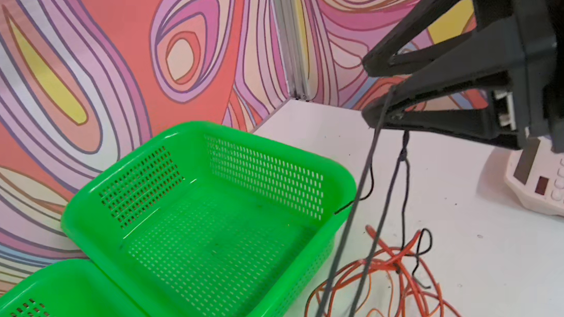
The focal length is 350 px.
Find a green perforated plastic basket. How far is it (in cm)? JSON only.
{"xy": [209, 221], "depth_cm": 55.3}
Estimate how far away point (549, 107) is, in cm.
14.5
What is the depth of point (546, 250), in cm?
40.2
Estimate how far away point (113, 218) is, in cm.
54.8
